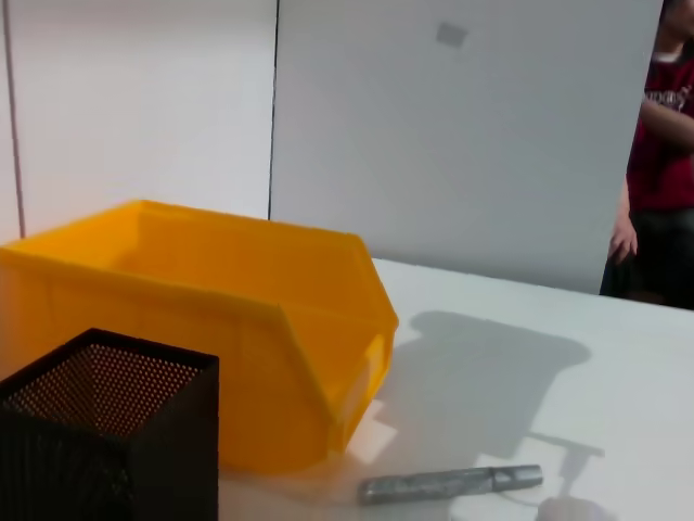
Tell me the distance from the camera to the point at (414, 303).
(A) 41 centimeters
(B) 68 centimeters
-> B
Tell me the distance from the camera to the point at (246, 147).
(A) 75 centimeters
(B) 136 centimeters
(C) 41 centimeters
-> A
Tell me the distance from the camera to the point at (437, 118).
(A) 75 centimeters
(B) 116 centimeters
-> A
Tell me the distance from the camera to the point at (543, 150).
(A) 107 centimeters
(B) 73 centimeters
(C) 156 centimeters
-> B
Tell me the distance from the camera to the point at (407, 488).
(A) 175 centimeters
(B) 372 centimeters
(C) 39 centimeters
(D) 82 centimeters
-> C
Tell me the distance from the camera to the point at (157, 34).
(A) 55 centimeters
(B) 33 centimeters
-> A
please estimate depth for the point at (230, 408)
(A) 23 centimeters
(B) 106 centimeters
(C) 64 centimeters
(D) 39 centimeters
-> D
For the log: distance between the point at (230, 408) and the point at (437, 118)?
(A) 47 centimeters
(B) 24 centimeters
(C) 67 centimeters
(D) 34 centimeters
-> A
